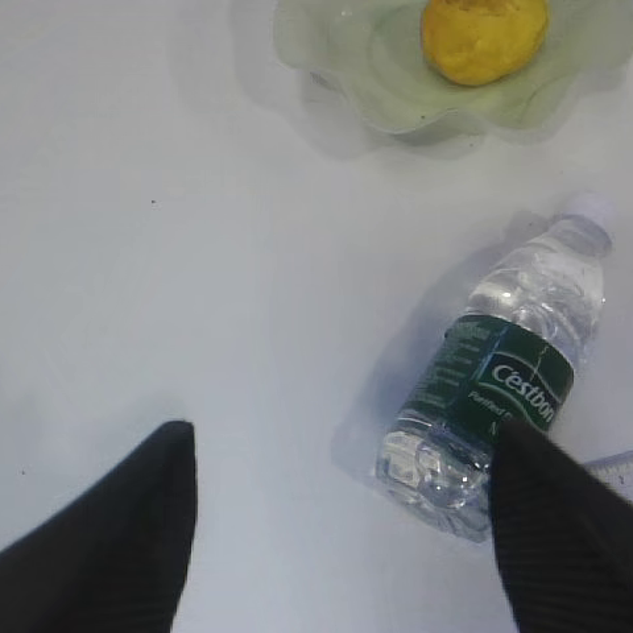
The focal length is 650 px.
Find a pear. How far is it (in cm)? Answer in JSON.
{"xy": [482, 33], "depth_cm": 37.0}
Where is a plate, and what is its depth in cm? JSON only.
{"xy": [387, 83], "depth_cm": 41.9}
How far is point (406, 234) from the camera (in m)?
0.37
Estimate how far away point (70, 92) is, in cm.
42.5
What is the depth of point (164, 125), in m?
0.41
